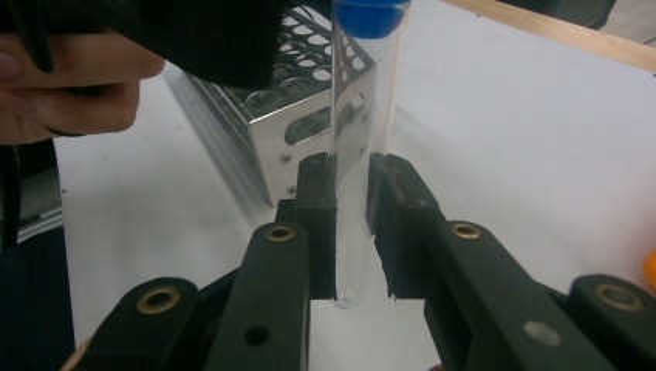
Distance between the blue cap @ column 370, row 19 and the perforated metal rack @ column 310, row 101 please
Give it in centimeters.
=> The estimated distance from the perforated metal rack @ column 310, row 101 to the blue cap @ column 370, row 19 is 14.3 cm.
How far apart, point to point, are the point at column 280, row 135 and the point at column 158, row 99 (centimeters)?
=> The vector from the point at column 280, row 135 to the point at column 158, row 99 has a length of 21.6 cm.
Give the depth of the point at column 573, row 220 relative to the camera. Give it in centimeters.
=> The point at column 573, row 220 appears at a camera distance of 21.3 cm.
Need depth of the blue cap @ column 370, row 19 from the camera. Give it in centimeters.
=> The photo places the blue cap @ column 370, row 19 at a depth of 6.0 cm.
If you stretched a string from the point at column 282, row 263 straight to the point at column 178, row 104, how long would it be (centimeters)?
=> distance from the point at column 282, row 263 to the point at column 178, row 104 is roughly 32.8 cm
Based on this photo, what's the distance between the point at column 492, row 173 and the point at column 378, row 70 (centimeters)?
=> Going straight from the point at column 492, row 173 to the point at column 378, row 70 covers 21.4 cm.
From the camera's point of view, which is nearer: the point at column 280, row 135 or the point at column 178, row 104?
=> Between the point at column 280, row 135 and the point at column 178, row 104, the lens is nearest to the point at column 280, row 135.
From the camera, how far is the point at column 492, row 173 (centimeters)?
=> In this image, the depth of the point at column 492, row 173 is roughly 24.5 cm.
